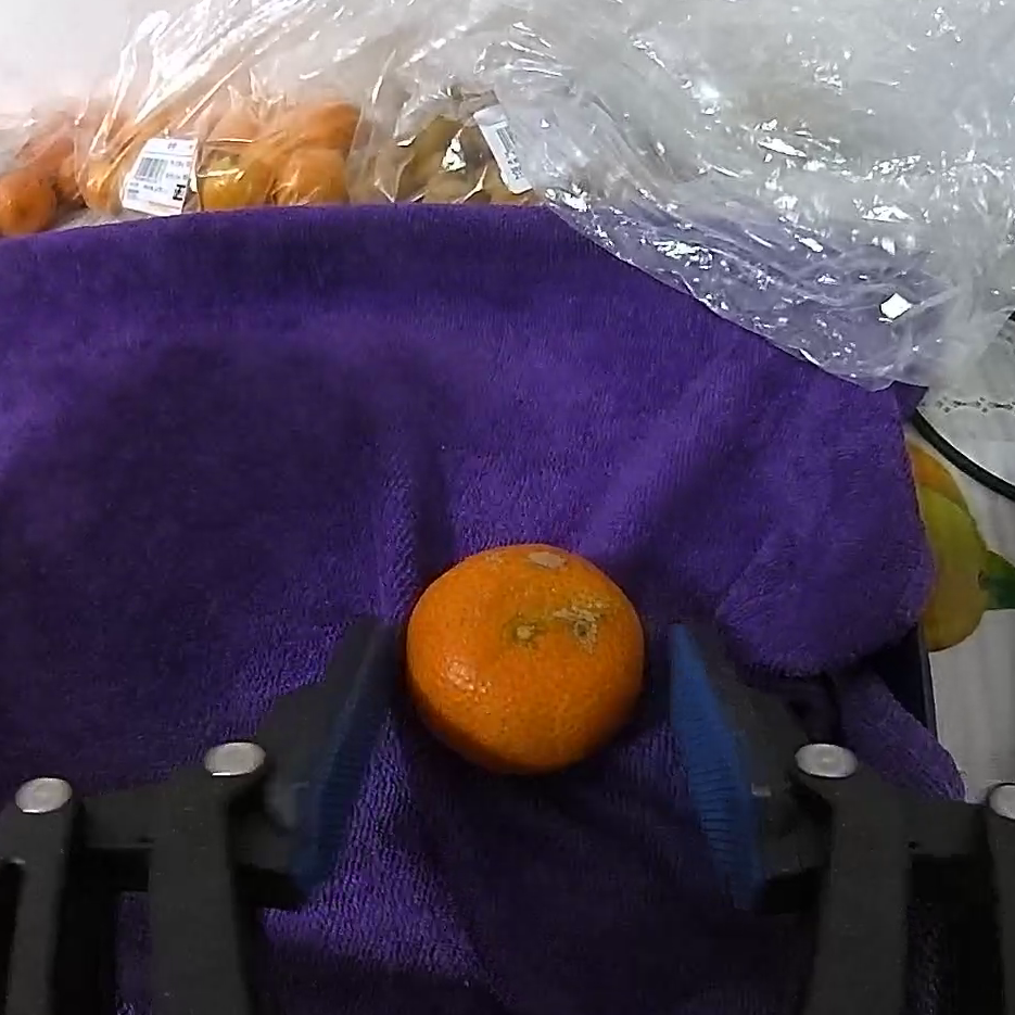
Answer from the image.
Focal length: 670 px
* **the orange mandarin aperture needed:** 4.0 cm
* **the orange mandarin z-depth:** 10.3 cm
